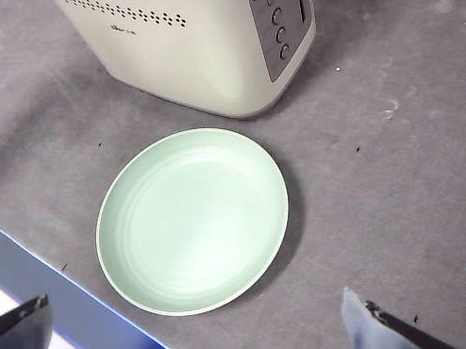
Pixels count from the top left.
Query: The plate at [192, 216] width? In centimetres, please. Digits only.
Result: 19.7
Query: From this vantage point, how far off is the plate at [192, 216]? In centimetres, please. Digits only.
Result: 43.6
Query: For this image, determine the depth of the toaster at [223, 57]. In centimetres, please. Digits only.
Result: 36.6
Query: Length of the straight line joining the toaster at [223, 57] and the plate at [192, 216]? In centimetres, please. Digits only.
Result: 15.5
